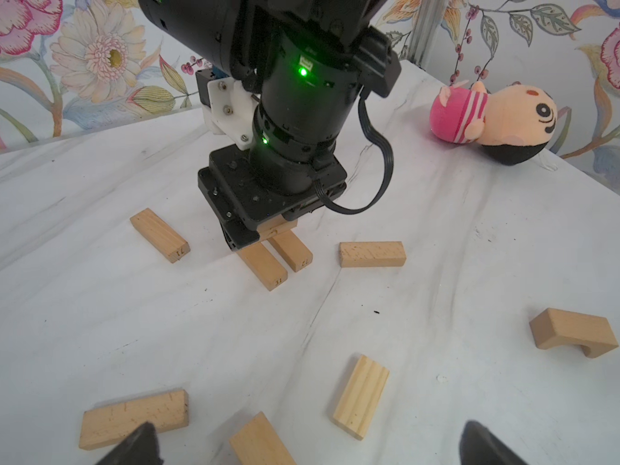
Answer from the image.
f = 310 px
**To get rid of the curved block @ x=573, y=331 with a single half-width crop, which side should I cut away, left or right?**
right

**If you stood behind the lens, would the ridged block @ x=361, y=395 be on your right compared to the curved block @ x=573, y=331?**
no

